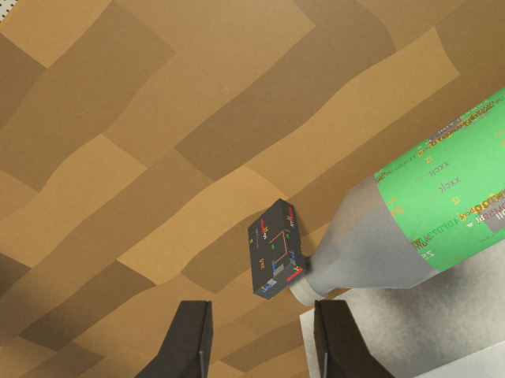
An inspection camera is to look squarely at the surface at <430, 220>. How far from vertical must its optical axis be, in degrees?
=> 39°.
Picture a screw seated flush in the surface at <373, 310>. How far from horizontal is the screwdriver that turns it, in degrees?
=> 0°.
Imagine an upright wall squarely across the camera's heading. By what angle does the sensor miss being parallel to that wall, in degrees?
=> 48°.
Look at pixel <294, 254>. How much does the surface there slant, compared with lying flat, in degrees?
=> 90°.
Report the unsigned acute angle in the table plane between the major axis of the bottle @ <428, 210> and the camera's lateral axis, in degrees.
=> 43°.
